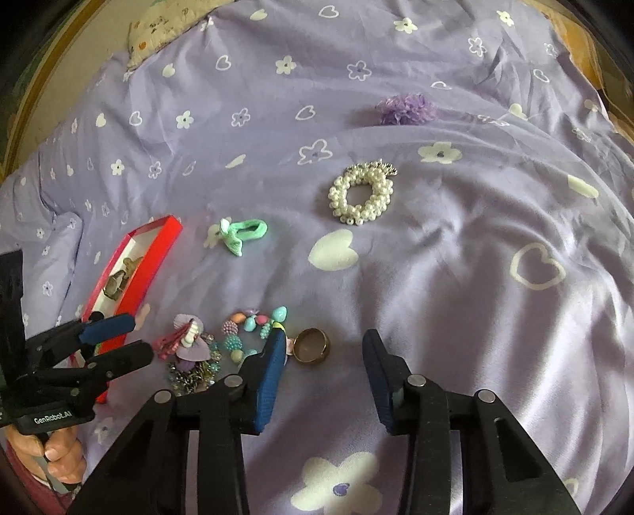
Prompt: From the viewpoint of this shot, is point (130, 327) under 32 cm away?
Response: Yes

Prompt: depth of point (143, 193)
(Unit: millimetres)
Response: ~440 mm

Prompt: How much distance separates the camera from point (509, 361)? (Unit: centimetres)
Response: ~8.1 cm

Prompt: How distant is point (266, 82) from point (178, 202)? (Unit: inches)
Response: ~11.3 in

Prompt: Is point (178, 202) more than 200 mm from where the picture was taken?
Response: Yes

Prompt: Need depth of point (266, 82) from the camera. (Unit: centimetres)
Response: ~36.4 cm

